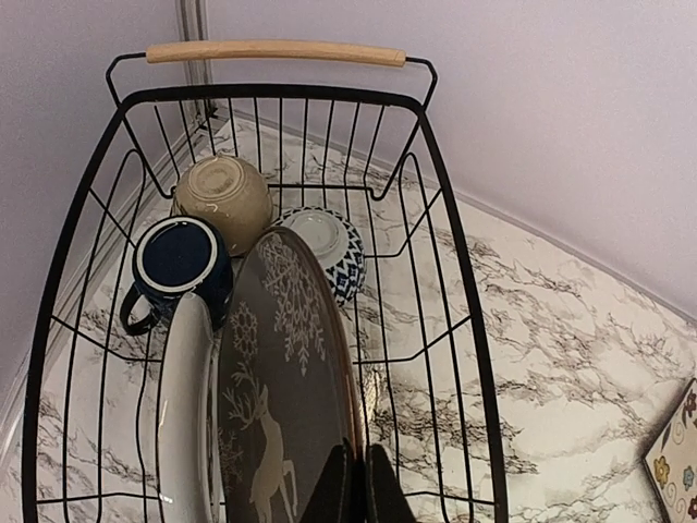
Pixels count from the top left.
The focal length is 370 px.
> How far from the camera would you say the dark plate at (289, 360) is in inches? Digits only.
5.3
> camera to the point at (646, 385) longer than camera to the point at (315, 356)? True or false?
True.
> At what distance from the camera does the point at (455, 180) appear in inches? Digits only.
19.7
